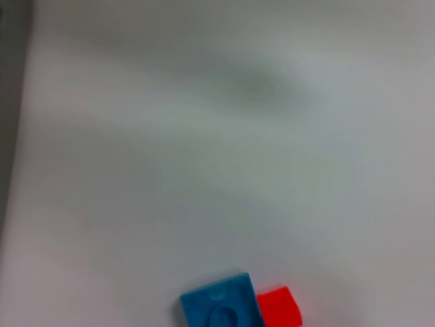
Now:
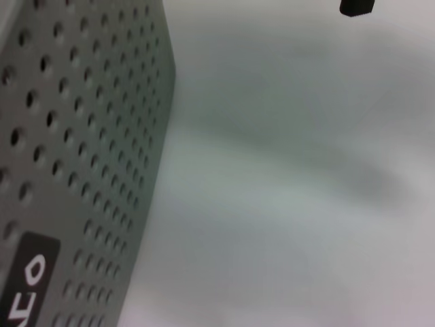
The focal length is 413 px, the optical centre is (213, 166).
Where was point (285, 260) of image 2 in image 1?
[179, 139]
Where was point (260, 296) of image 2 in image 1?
[157, 177]
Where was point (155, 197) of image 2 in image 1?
[31, 88]
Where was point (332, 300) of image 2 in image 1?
[228, 171]
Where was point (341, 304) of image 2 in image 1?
[237, 173]
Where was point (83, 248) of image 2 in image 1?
out of view
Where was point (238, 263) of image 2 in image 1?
[132, 148]
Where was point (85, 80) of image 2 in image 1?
out of view
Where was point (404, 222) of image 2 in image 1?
[295, 86]
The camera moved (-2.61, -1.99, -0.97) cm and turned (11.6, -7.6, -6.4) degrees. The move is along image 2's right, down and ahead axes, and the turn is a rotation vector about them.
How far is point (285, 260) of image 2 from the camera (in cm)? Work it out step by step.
Match in image 1: (179, 139)
Lens distortion: small
Corrected for the turn = (179, 139) rotated by (-11.6, 7.6, 6.4) degrees = (232, 222)
Disparity in x = 232 - 285 = -53 px
Pixels from centre = 232 - 213 = 19 px
Depth = (focal length · move right - pixels from centre · move ahead) / disparity = (413 · (-2.61) - 19 · (-0.97)) / (-53) = (-1077.93 - (-18.43)) / (-53) = -1059.5 / (-53) = 20.0 cm
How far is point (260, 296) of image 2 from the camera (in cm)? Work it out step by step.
Match in image 1: (157, 177)
Lens distortion: small
Corrected for the turn = (157, 177) rotated by (-11.6, 7.6, 6.4) degrees = (206, 258)
Disparity in x = 206 - 260 = -54 px
Pixels from centre = 206 - 213 = -7 px
Depth = (focal length · move right - pixels from centre · move ahead) / disparity = (413 · (-2.61) - (-7) · (-0.97)) / (-54) = (-1077.93 - 6.79) / (-54) = -1084.72 / (-54) = 20.1 cm
